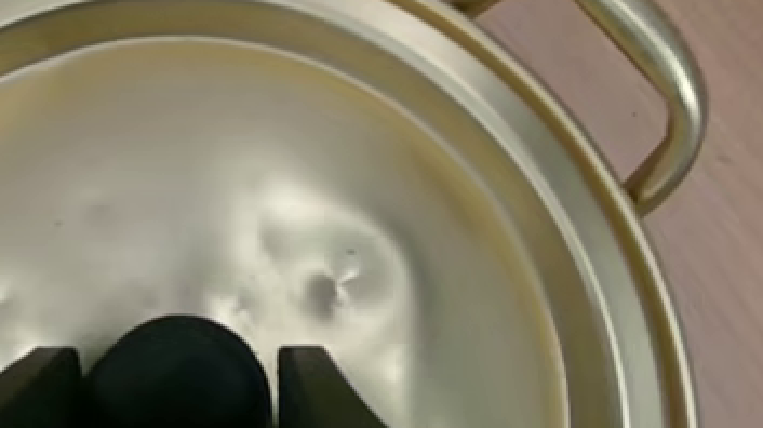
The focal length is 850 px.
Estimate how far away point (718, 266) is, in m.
0.23
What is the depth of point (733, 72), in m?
0.25
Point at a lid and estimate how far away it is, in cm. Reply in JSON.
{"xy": [98, 132], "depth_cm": 15.2}
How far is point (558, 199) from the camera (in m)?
0.15
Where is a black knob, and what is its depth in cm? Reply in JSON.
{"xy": [176, 407], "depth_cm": 11.7}
